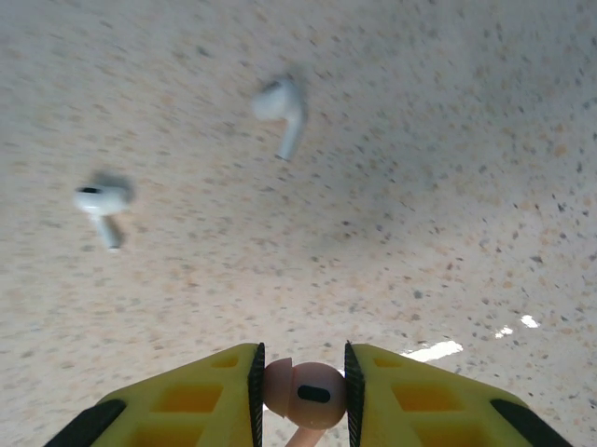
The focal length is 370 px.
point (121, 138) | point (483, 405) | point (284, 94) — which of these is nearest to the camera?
point (483, 405)

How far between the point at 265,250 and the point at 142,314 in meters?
0.071

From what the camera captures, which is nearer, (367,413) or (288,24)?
(367,413)

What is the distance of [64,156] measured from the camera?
0.583ft

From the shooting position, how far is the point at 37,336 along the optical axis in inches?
7.50

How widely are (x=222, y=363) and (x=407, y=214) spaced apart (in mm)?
105

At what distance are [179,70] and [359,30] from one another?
0.081 metres

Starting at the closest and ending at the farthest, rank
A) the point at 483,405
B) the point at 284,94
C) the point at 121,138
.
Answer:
the point at 483,405 → the point at 284,94 → the point at 121,138

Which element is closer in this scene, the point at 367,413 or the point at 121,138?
the point at 367,413

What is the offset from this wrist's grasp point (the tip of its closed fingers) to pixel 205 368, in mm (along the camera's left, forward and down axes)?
(21, -18, -5)

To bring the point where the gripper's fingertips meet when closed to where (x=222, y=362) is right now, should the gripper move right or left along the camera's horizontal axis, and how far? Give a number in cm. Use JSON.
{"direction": "left", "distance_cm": 1.8}

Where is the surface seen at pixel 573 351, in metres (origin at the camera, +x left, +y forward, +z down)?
(-0.114, 0.150, 0.052)

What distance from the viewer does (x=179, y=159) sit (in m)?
0.169

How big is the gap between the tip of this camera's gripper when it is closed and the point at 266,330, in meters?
0.080

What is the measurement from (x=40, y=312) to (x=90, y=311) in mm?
30

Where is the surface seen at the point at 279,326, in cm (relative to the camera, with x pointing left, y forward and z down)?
(0.9, 16.9, 4.6)

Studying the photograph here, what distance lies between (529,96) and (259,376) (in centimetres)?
14.6

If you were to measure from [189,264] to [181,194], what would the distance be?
33 millimetres

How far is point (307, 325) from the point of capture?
0.548 feet

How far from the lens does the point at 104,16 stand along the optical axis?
16.7cm

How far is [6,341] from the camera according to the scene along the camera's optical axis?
194 millimetres

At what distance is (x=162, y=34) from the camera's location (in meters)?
0.164

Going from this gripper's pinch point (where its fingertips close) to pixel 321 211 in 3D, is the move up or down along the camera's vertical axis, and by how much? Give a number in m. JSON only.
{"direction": "up", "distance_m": 0.041}

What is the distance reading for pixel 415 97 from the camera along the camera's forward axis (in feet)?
0.493

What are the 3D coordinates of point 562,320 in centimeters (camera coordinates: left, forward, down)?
(-10.9, 15.0, 3.9)

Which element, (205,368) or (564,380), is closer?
(205,368)

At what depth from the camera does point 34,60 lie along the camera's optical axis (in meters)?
0.175
